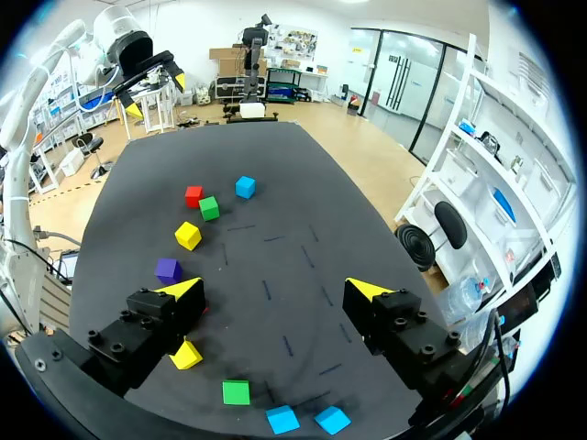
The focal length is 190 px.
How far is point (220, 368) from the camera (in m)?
0.179
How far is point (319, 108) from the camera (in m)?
3.494
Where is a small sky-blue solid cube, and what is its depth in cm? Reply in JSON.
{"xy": [245, 183], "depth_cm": 38.1}
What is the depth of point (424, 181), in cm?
116.4
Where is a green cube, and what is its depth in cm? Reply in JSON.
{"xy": [208, 205], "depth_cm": 33.0}
